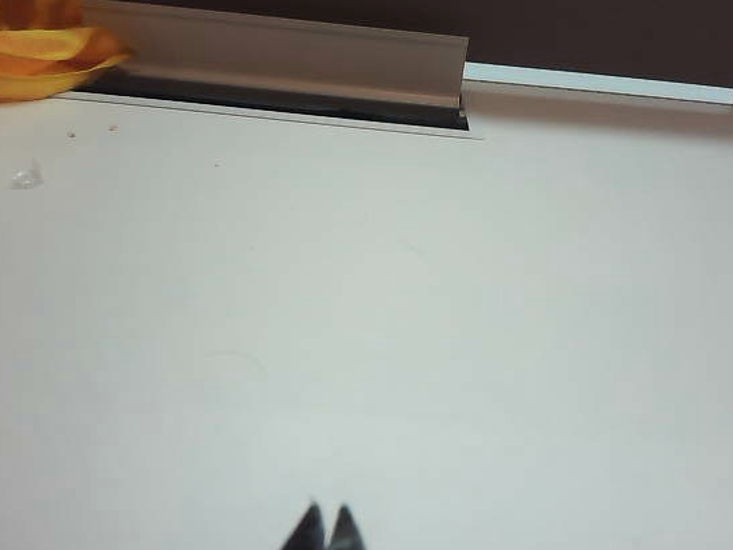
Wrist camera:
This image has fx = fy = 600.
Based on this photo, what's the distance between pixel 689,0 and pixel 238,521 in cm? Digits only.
62.6
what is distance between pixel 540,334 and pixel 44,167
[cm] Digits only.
35.1
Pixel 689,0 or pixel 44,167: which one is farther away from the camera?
pixel 689,0
